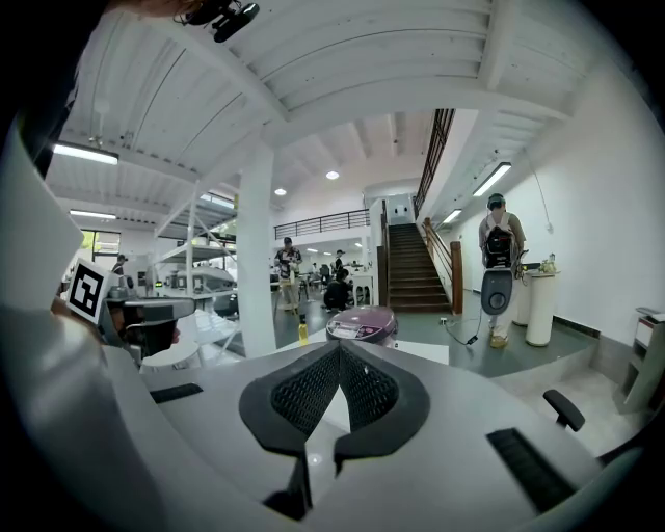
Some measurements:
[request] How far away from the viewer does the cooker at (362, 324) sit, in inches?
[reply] 20.8 in
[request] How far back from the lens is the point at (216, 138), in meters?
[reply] 1.347 m
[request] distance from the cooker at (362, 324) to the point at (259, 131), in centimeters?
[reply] 217.1 cm
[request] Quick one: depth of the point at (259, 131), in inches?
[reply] 53.2 in
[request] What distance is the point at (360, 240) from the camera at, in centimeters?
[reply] 732.5 cm
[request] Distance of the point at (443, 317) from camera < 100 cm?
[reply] no
